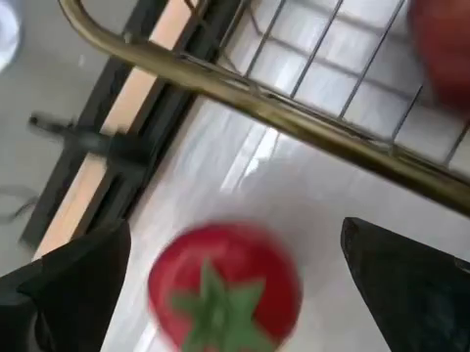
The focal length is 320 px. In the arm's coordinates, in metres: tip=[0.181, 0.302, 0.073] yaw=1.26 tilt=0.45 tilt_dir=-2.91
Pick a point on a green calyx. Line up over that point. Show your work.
Green calyx: pixel (223, 288)
Spot straight below the gripper: (256, 216)
Error right in the picture ≈ -0.008 m
Error up in the picture ≈ -0.025 m
Picture right, in the arm's axes = (cos(yaw), sin(yaw)) = (cos(1.26), sin(1.26)) = (0.306, 0.952)
Picture up, in the arm's axes = (-sin(yaw), cos(yaw)) = (-0.952, 0.306)
Move = error right × picture right + error up × picture up = -0.008 × (0.306, 0.952) + (-0.025) × (-0.952, 0.306) = (0.021, -0.015) m
Goal = tip + move = (0.181, 0.302) + (0.021, -0.015) = (0.202, 0.287) m
Distance to move = √(0.021² + (-0.015)²) = 0.026 m
Already lined up (within 0.02 m)? 0.026 ≥ 0.02, so no
